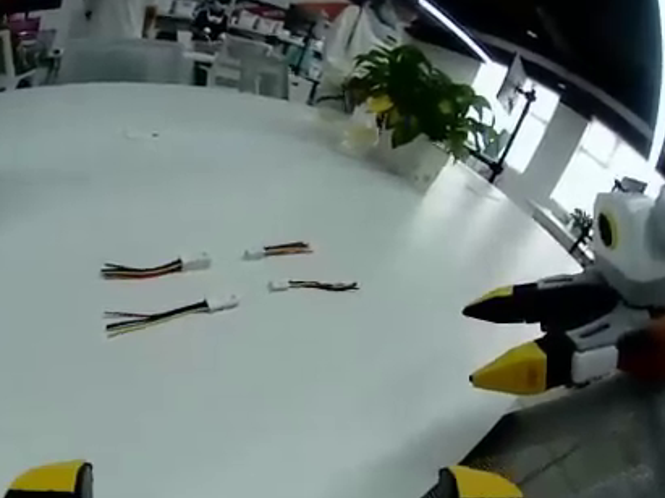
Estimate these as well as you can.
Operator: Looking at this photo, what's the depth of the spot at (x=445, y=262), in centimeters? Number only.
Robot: 49.8
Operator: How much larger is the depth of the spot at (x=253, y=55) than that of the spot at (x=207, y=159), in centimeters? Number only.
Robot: 203.1
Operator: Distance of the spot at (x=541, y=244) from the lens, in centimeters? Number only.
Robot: 108.7
